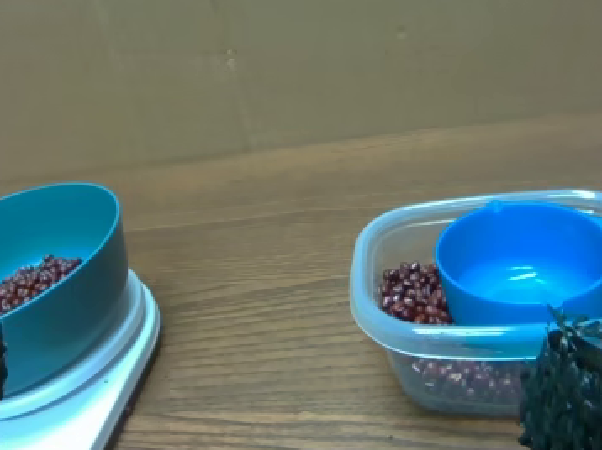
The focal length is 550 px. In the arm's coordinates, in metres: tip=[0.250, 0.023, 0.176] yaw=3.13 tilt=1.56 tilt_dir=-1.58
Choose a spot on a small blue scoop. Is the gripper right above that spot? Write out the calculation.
Small blue scoop: at (525, 254)
Spot straight below the gripper: below the image
Gap right in the image ≈ 0.122 m
Gap up in the image ≈ 0.196 m
Image right, in the arm's axes = (cos(yaw), sin(yaw)) = (cos(3.13), sin(3.13)) = (-1.000, 0.012)
Image up, in the arm's axes = (-sin(yaw), cos(yaw)) = (-0.012, -1.000)
Move = gap right × image right + gap up × image up = 0.122 × (-1.000, 0.012) + 0.196 × (-0.012, -1.000) = (-0.124, -0.195) m
Target = tip + move = (0.250, 0.023) + (-0.124, -0.195) = (0.126, -0.172) m
Distance to move = √((-0.124)² + (-0.195)²) = 0.231 m
Lined up (within 0.02 m)? 0.231 ≥ 0.02, so no
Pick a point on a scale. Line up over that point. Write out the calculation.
Scale: at (59, 420)
Spot straight below the gripper: below the image
Gap right in the image ≈ -0.161 m
Gap up in the image ≈ 0.146 m
Image right, in the arm's axes = (cos(yaw), sin(yaw)) = (cos(3.13), sin(3.13)) = (-1.000, 0.012)
Image up, in the arm's axes = (-sin(yaw), cos(yaw)) = (-0.012, -1.000)
Move = gap right × image right + gap up × image up = -0.161 × (-1.000, 0.012) + 0.146 × (-0.012, -1.000) = (0.159, -0.148) m
Target = tip + move = (0.250, 0.023) + (0.159, -0.148) = (0.409, -0.125) m
Distance to move = √(0.159² + (-0.148)²) = 0.217 m
Lined up to begin with (within 0.02 m)? 0.217 ≥ 0.02, so no
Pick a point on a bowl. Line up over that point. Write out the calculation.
Bowl: at (59, 219)
Spot straight below the gripper: below the image
Gap right in the image ≈ -0.192 m
Gap up in the image ≈ 0.286 m
Image right, in the arm's axes = (cos(yaw), sin(yaw)) = (cos(3.13), sin(3.13)) = (-1.000, 0.012)
Image up, in the arm's axes = (-sin(yaw), cos(yaw)) = (-0.012, -1.000)
Move = gap right × image right + gap up × image up = -0.192 × (-1.000, 0.012) + 0.286 × (-0.012, -1.000) = (0.189, -0.288) m
Target = tip + move = (0.250, 0.023) + (0.189, -0.288) = (0.439, -0.265) m
Distance to move = √(0.189² + (-0.288)²) = 0.344 m
Lined up to begin with (within 0.02 m)? 0.344 ≥ 0.02, so no
